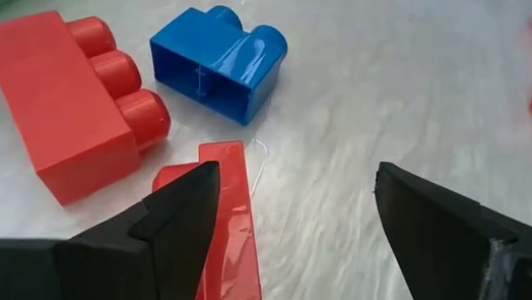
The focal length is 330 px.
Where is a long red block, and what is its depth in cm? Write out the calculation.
Location: (72, 107)
Opposite edges: (14, 120), (136, 66)
Span in the image = √((136 - 14)² + (120 - 66)²) = 133 px
True span ≈ 5.5 cm
Distance from the camera = focal length × true span / span in the image = 330 × 5.5 / 133 = 13.6 cm
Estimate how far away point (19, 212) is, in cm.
13.7
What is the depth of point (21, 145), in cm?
15.5
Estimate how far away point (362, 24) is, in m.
0.260
